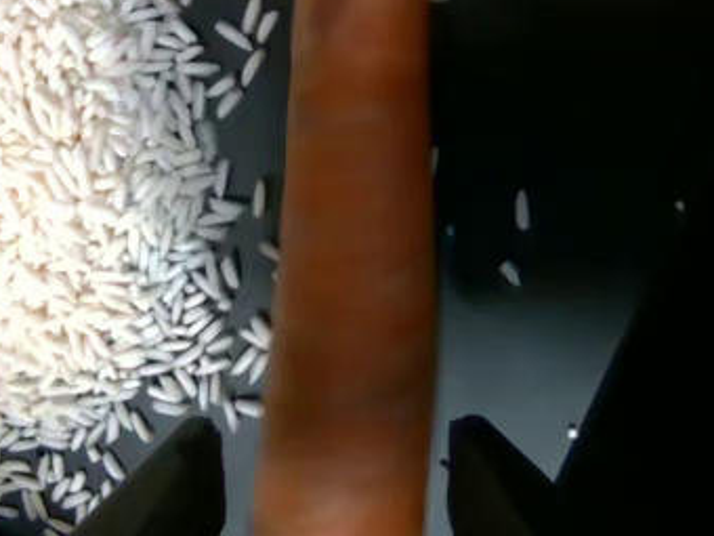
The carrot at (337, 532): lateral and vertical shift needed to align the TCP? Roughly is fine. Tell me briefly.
Translate 2 mm to the right and 11 mm down.
